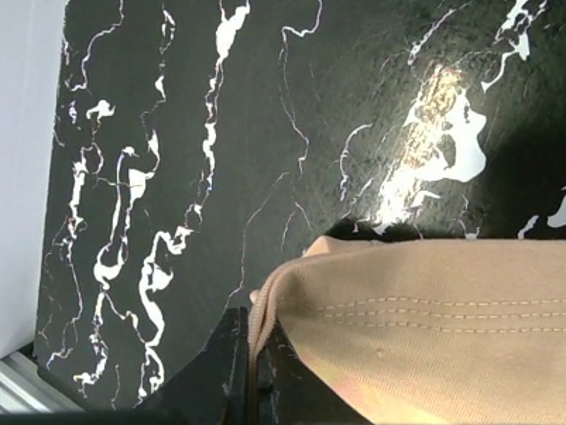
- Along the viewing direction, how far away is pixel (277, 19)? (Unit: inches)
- roughly 10.5 inches
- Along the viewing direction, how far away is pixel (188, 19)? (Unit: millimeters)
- roughly 289 millimeters
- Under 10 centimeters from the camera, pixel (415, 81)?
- nope
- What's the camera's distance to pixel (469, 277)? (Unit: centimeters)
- roughly 20.3 centimeters
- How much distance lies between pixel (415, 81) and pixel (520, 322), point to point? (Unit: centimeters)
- roughly 11.0 centimeters
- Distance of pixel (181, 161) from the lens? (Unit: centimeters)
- roughly 31.5 centimeters
